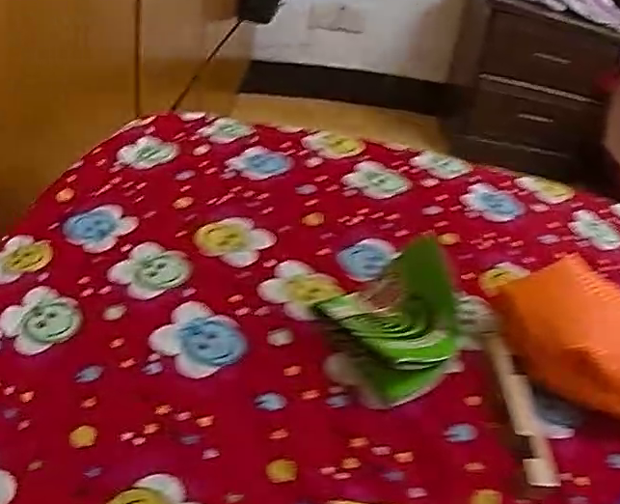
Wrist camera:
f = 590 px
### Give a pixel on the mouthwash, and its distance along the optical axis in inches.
Not in frame

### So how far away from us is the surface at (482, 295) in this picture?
11.0 in

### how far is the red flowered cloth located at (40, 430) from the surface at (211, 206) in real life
6.4 in

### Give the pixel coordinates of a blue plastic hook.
Not in view

